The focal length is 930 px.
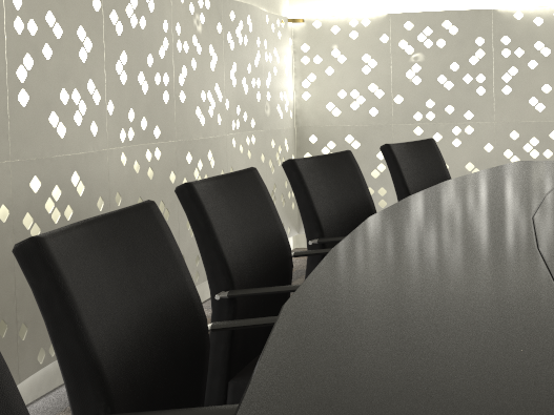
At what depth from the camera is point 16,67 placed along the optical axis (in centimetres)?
279

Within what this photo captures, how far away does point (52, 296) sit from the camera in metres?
1.14

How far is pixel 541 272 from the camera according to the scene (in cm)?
130

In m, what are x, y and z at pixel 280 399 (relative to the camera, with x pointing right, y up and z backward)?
(0.00, -0.16, -0.81)

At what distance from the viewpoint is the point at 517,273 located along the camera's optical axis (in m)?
1.31

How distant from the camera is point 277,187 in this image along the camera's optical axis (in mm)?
5257

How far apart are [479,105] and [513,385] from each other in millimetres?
4622

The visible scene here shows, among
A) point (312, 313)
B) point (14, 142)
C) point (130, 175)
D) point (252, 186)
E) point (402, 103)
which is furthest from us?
point (402, 103)

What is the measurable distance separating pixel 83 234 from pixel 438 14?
428 centimetres

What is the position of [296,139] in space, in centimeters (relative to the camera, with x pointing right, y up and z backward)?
(12, 41, -561)

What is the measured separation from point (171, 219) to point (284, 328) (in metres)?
2.86

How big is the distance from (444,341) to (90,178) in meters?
2.39

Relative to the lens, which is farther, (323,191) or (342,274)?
(323,191)

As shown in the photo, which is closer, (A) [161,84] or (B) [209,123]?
(A) [161,84]

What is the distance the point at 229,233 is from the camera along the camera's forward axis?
6.43 feet

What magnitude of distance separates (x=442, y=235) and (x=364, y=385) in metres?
0.89

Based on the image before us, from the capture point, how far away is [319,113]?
5536 millimetres

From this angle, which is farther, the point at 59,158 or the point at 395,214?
the point at 59,158

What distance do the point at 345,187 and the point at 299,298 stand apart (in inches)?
60.6

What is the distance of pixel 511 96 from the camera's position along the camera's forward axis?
5.20 metres

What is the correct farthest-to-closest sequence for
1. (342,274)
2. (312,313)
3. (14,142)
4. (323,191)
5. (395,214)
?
(14,142)
(323,191)
(395,214)
(342,274)
(312,313)

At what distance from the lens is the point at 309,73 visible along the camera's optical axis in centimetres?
554

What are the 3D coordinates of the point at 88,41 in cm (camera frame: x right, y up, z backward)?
(-66, 59, -332)
